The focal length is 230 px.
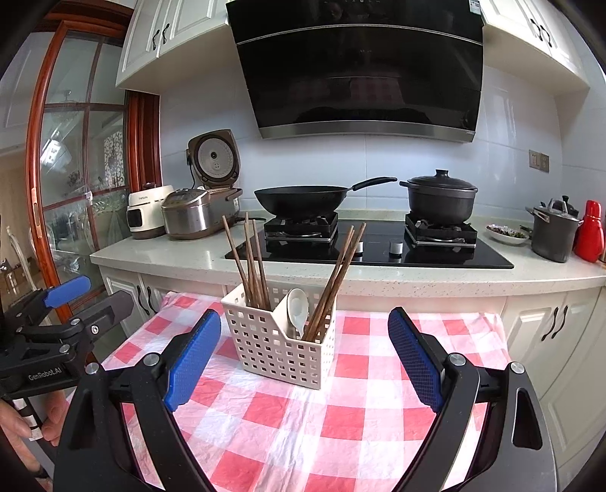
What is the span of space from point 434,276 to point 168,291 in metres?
0.754

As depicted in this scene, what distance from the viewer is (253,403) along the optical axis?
0.293m

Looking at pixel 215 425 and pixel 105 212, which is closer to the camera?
pixel 215 425

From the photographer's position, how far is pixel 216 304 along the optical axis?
572mm

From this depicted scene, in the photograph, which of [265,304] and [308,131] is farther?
[308,131]

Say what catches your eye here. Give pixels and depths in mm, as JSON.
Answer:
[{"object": "cream perforated utensil holder", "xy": [280, 352], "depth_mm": 309}, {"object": "white spoon", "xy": [297, 309], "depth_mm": 351}, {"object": "red-and-white checked tablecloth", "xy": [322, 435], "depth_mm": 238}]

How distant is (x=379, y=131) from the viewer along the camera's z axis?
2.634 ft

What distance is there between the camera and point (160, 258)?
0.652m

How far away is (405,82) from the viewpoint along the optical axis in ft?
2.018

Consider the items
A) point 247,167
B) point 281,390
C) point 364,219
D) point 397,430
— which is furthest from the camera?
point 247,167

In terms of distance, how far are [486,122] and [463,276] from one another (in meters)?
0.861

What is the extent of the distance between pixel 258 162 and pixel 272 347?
0.935m

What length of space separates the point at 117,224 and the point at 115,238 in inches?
3.60

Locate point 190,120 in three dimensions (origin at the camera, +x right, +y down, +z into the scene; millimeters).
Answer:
(-627, -714, 1037)

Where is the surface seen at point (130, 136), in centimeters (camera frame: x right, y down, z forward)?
(-103.4, -67.5, 98.0)

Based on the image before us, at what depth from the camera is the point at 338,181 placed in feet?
3.255

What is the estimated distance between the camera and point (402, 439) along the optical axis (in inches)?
8.37

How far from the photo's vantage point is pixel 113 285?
0.774 metres
